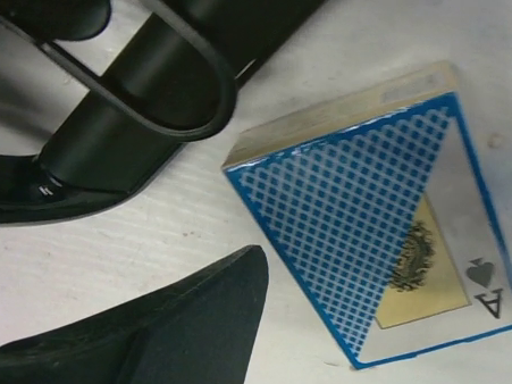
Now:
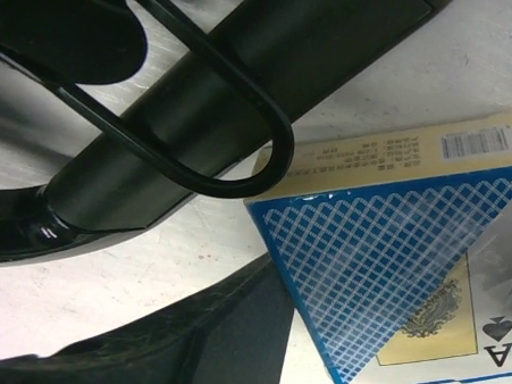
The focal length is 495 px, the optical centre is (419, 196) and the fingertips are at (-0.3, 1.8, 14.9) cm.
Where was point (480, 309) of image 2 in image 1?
[457, 252]
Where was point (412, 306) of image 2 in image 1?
[392, 256]
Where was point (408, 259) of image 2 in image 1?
[374, 206]
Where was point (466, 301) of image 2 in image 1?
[440, 245]
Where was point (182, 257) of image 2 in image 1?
[168, 235]
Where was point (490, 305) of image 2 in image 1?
[465, 246]
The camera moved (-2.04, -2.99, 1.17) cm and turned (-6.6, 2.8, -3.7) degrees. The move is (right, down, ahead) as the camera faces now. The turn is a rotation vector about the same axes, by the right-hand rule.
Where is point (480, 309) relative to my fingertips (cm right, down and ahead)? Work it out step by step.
Match in image 1: (457, 252)
Lens distortion: small
Corrected for the turn = (457, 252) rotated by (6.6, -2.8, 3.7) degrees = (431, 196)
Disparity in y = 196 - 309 = -113 px
Pixels from centre = 196 - 196 = 0 px
Depth = (focal length · move down - pixels from centre · move ahead) / disparity = (495 · (-2.99) - 0 · 1.17) / (-113) = (-1480.05 - 0) / (-113) = -1480.05 / (-113) = 13.1 cm
Right of the camera = (x - centre x) · depth / focal length = (480 - 419) · 13.1 / 495 = 1.6 cm
Down from the camera = (y - centre y) · depth / focal length = (309 - 196) · 13.1 / 495 = 3.0 cm
Offset = (right, down, depth) - fingertips = (1.6, 3.0, 13.1) - (-0.3, 1.8, 14.9) = (1.9, 1.2, -1.8) cm
Would the fingertips close on that exact spot? yes
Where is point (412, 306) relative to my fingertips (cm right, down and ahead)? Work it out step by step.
Match in image 1: (392, 256)
Lens distortion: small
Corrected for the turn = (392, 256) rotated by (6.6, -2.8, 3.7) degrees = (366, 196)
Disparity in y = 196 - 306 = -110 px
Pixels from centre = 196 - 196 = 0 px
Depth = (focal length · move down - pixels from centre · move ahead) / disparity = (495 · (-2.99) - 0 · 1.17) / (-110) = (-1480.05 - 0) / (-110) = -1480.05 / (-110) = 13.5 cm
Right of the camera = (x - centre x) · depth / focal length = (412 - 419) · 13.5 / 495 = -0.2 cm
Down from the camera = (y - centre y) · depth / focal length = (306 - 196) · 13.5 / 495 = 3.0 cm
Offset = (right, down, depth) - fingertips = (-0.2, 3.0, 13.5) - (-0.3, 1.8, 14.9) = (0.1, 1.2, -1.4) cm
Would the fingertips close on that exact spot? yes
